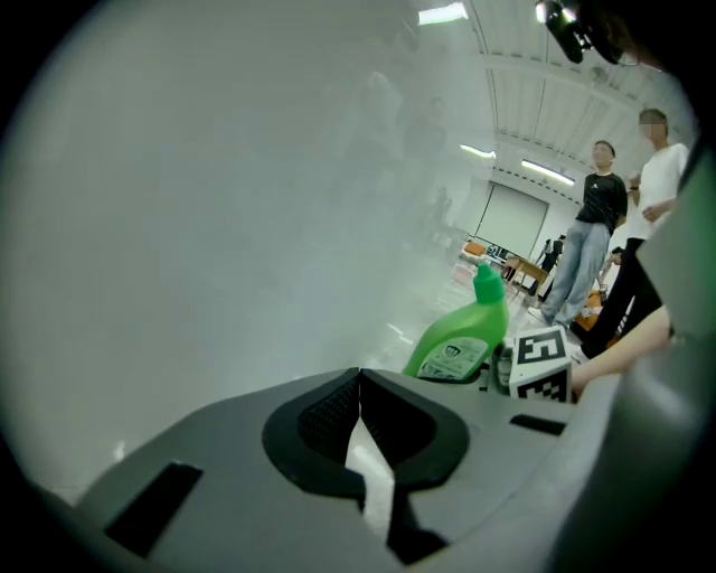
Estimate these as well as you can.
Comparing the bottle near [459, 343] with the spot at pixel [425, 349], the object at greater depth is the spot at pixel [425, 349].
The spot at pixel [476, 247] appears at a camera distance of 417.7 centimetres.
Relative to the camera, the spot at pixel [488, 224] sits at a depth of 420.8 centimetres.
